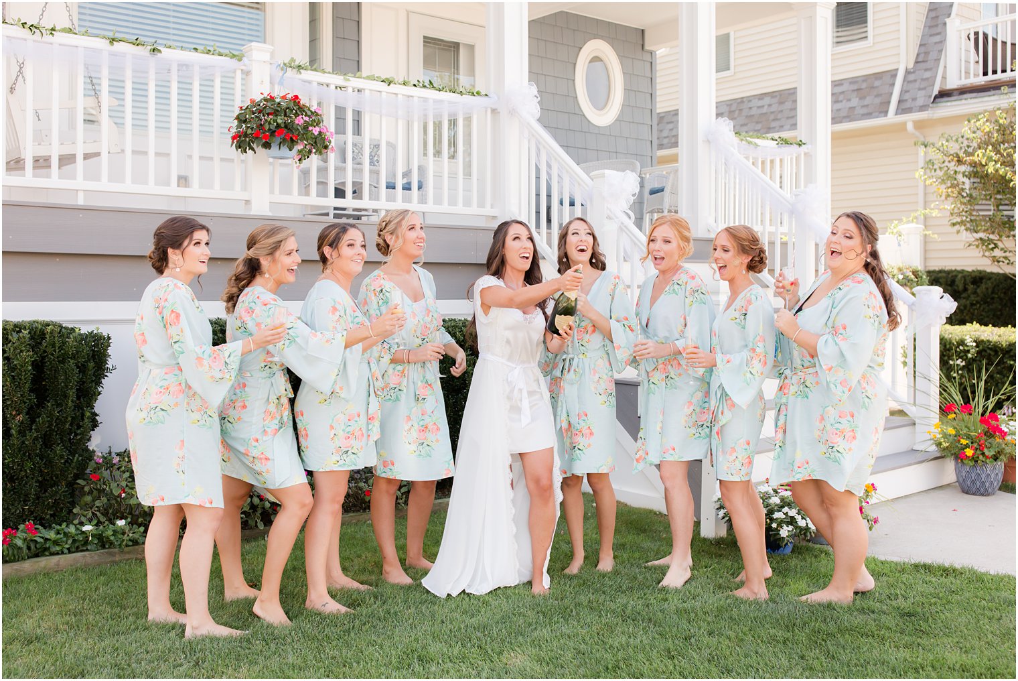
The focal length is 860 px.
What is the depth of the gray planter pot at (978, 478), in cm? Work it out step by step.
Edges: (954, 472), (1003, 472)
Physical size: about 35.2 cm
Apparent size = 1003 - 954 = 49 px
Depth = focal length * physical size / apparent size = 860 * 35.2 / 49 = 617.8 cm
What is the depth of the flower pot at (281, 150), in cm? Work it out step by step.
Edges: (265, 150), (296, 153)
Physical size: about 20.1 cm
Apparent size = sqrt((296 - 265)^2 + (153 - 150)^2) = 31 px
Depth = focal length * physical size / apparent size = 860 * 20.1 / 31 = 557.6 cm
